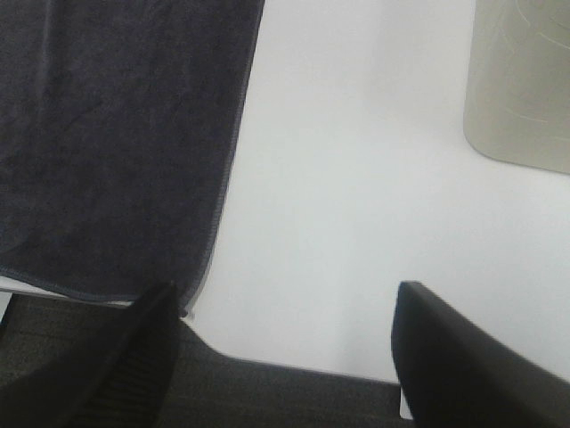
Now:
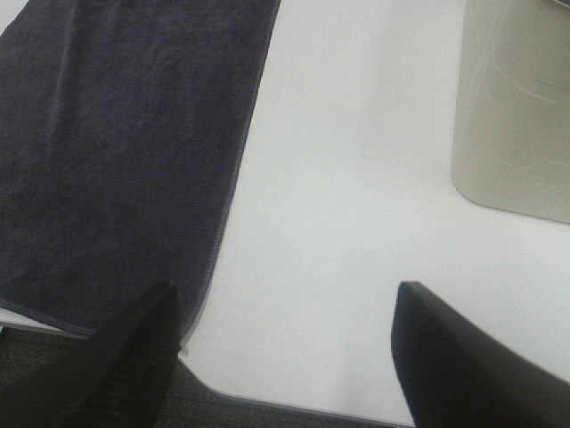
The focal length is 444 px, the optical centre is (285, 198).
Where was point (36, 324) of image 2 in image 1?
[41, 291]
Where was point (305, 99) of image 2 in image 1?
[308, 46]
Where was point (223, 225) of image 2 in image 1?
[224, 186]
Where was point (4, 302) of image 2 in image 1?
[8, 270]
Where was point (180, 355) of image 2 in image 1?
[186, 319]
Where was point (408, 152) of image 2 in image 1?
[418, 103]
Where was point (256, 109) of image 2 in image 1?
[255, 58]
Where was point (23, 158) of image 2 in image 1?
[15, 119]
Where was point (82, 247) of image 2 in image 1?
[82, 212]
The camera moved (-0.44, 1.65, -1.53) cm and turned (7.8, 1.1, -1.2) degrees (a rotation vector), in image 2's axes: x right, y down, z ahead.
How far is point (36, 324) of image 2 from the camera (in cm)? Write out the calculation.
In image 1: (41, 291)
Lens distortion: small
Without the rotation = (41, 291) rotated by (-7.8, -1.1, 1.2) degrees = (17, 352)
Shift in y = 352 − 324 = 28 px
Pixels from centre = 352 − 198 = 154 px
Depth = (focal length × move down − pixels from centre × move ahead) ÷ shift = (444 × 1.65 − 154 × (-1.53)) ÷ 28 = (732.6 − (-235.62)) ÷ 28 = 968.22 ÷ 28 = 34.6 cm
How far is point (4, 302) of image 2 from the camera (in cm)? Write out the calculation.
In image 1: (8, 270)
Lens distortion: small
Without the rotation = (8, 270) rotated by (-7.8, -1.1, 1.2) degrees = (-15, 329)
Shift in y = 329 − 302 = 27 px
Pixels from centre = 329 − 198 = 131 px
Depth = (focal length × move down − pixels from centre × move ahead) ÷ shift = (444 × 1.65 − 131 × (-1.53)) ÷ 27 = (732.6 − (-200.43)) ÷ 27 = 933.03 ÷ 27 = 34.6 cm
